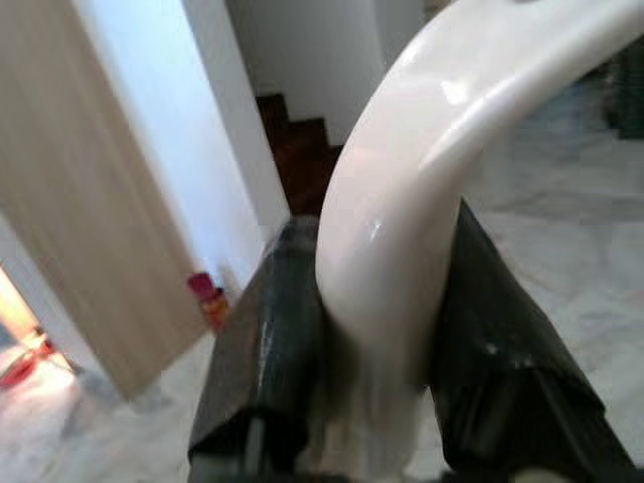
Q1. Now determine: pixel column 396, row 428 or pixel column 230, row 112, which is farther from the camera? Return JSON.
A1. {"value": "pixel column 230, row 112"}

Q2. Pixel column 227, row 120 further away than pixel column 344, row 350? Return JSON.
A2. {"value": true}

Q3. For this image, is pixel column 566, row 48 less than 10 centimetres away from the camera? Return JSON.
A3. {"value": true}

